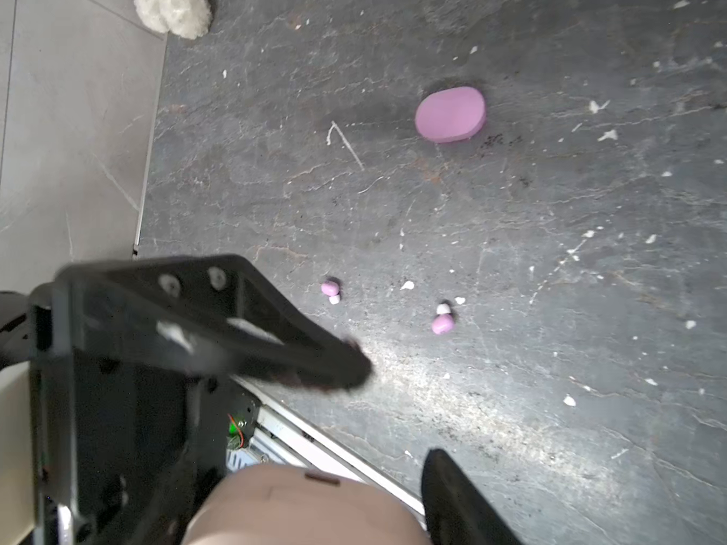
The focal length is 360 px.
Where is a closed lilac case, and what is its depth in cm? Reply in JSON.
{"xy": [451, 113], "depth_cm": 32.6}
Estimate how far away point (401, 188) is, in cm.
37.6
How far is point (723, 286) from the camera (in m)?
0.254
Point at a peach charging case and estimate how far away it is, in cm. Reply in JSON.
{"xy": [300, 528], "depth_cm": 7.2}
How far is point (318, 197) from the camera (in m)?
0.432
